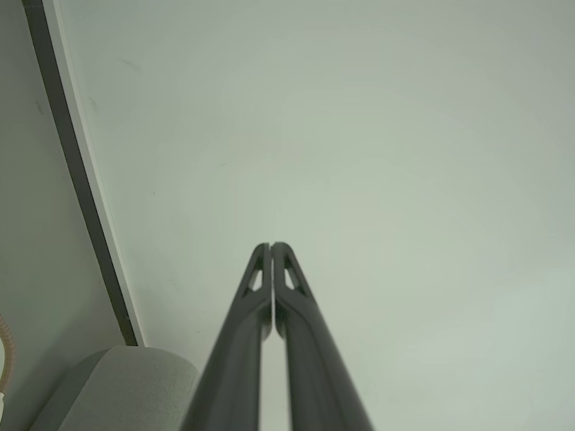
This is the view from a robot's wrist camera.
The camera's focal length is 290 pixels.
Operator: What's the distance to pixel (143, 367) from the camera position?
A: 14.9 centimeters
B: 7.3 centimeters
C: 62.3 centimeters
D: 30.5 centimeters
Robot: C
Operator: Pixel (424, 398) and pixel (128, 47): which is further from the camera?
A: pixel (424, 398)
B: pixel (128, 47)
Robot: A
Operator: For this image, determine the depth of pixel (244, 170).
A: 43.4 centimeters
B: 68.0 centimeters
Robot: B
